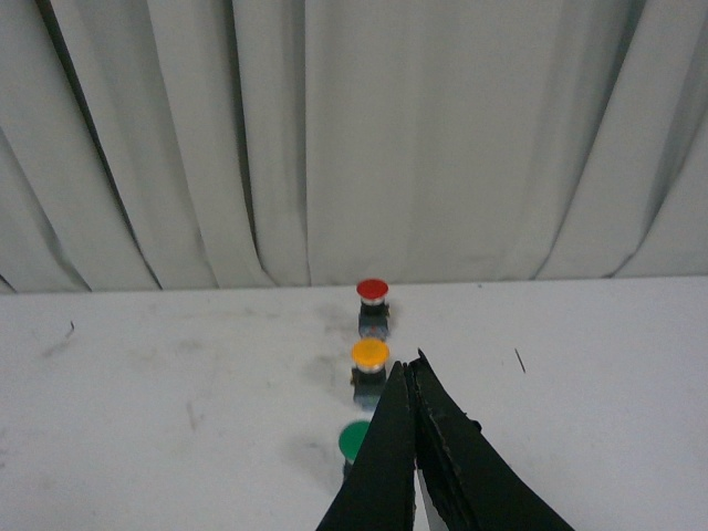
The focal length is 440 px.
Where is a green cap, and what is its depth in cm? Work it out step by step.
Pixel: (352, 436)
Opposite edges: (344, 454), (359, 421)
Apparent span = √((359 - 344)² + (454 - 421)²) = 36 px
True span ≈ 2.9 cm
Depth = focal length × true span / apparent span = 440 × 2.9 / 36 = 35.4 cm
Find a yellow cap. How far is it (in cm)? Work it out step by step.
Pixel: (370, 353)
Opposite edges: (352, 354), (388, 354)
Apparent span = 388 - 352 = 36 px
True span ≈ 3.6 cm
Depth = focal length × true span / apparent span = 440 × 3.6 / 36 = 44.0 cm
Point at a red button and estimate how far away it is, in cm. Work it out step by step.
Pixel: (372, 288)
Opposite edges: (356, 289), (387, 289)
Apparent span = 387 - 356 = 31 px
True span ≈ 3.7 cm
Depth = focal length × true span / apparent span = 440 × 3.7 / 31 = 52.5 cm
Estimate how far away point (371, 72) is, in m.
0.45
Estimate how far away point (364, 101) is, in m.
0.47
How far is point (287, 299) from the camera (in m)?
0.63
